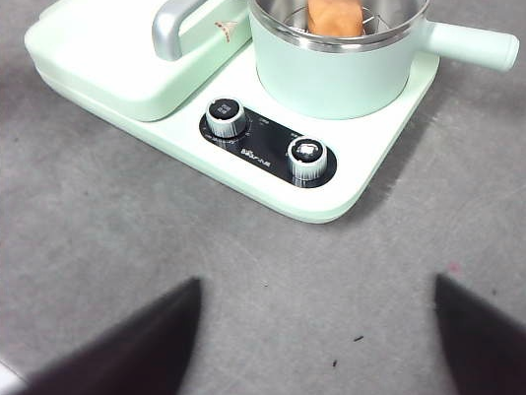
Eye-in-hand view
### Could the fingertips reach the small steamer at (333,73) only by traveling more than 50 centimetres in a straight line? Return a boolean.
false

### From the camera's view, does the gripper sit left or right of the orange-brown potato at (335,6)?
left

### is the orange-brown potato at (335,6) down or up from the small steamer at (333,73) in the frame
up

